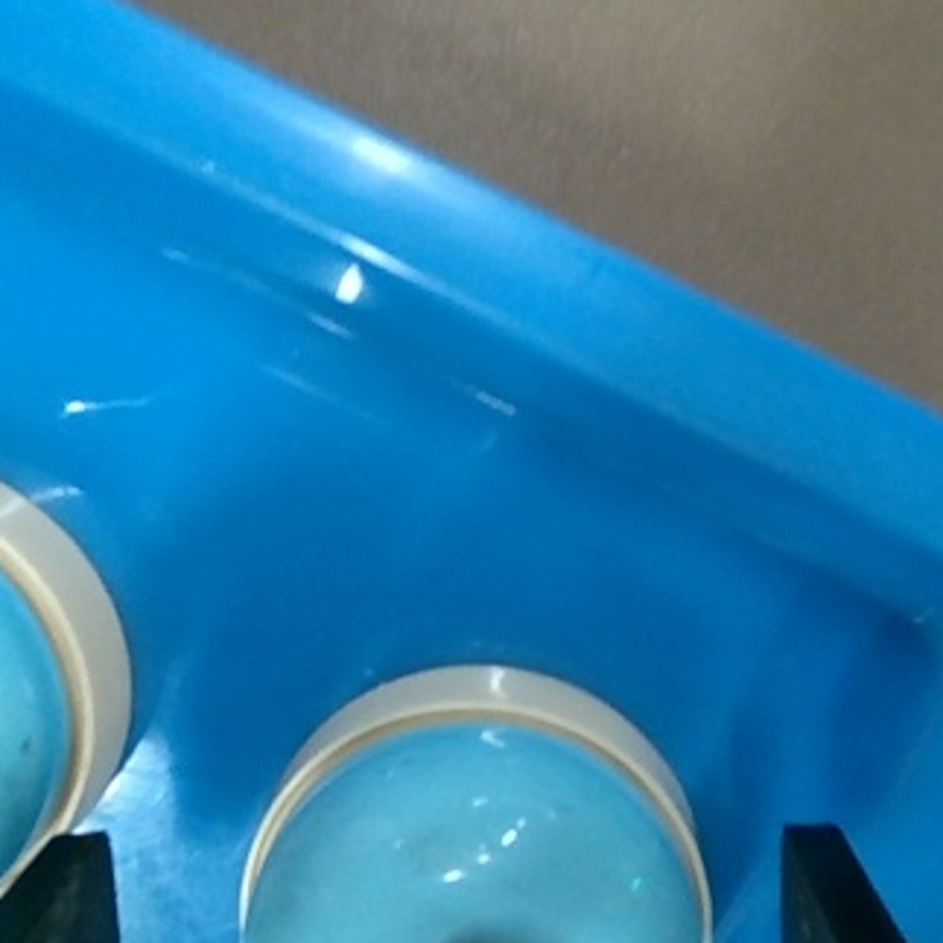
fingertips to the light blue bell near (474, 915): 4 cm
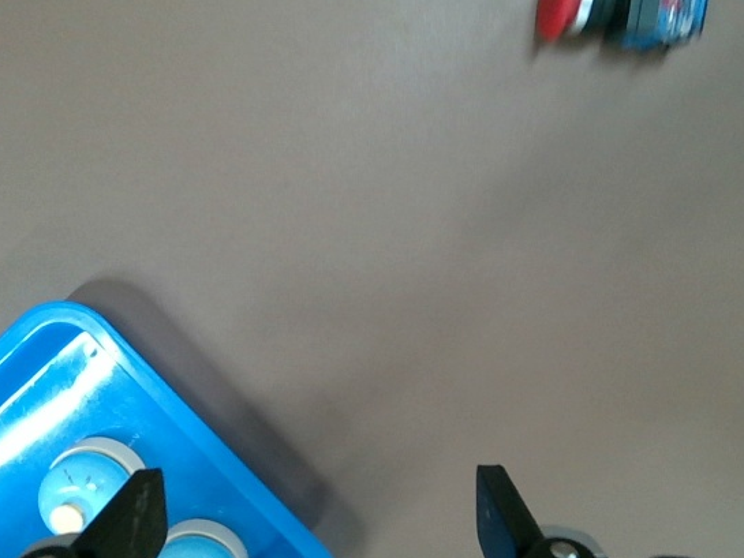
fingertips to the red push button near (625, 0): 28 cm
